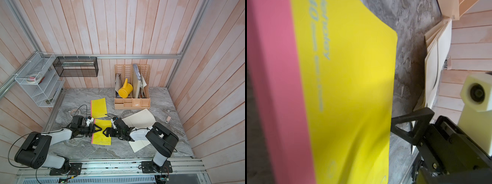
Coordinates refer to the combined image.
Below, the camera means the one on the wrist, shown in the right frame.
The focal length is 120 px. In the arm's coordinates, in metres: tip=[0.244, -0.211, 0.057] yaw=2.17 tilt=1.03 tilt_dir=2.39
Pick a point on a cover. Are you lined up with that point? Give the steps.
Cover: at (349, 85)
Spot straight below the gripper: (347, 156)
Offset right in the image ≈ 0.002 m
Offset up in the image ≈ 0.060 m
Image right, in the arm's axes = (cos(yaw), sin(yaw)) = (cos(2.17), sin(2.17)) = (-0.564, 0.826)
Image up, in the arm's axes = (-sin(yaw), cos(yaw)) = (-0.826, -0.564)
Move = offset right × image right + offset up × image up = 0.002 × (-0.564, 0.826) + 0.060 × (-0.826, -0.564) = (-0.051, -0.032) m
Target = tip + move = (0.244, -0.211) + (-0.051, -0.032) = (0.193, -0.243) m
Length of the move = √((-0.051)² + (-0.032)²) = 0.060 m
Lined up (within 0.02 m)? 0.060 ≥ 0.02, so no
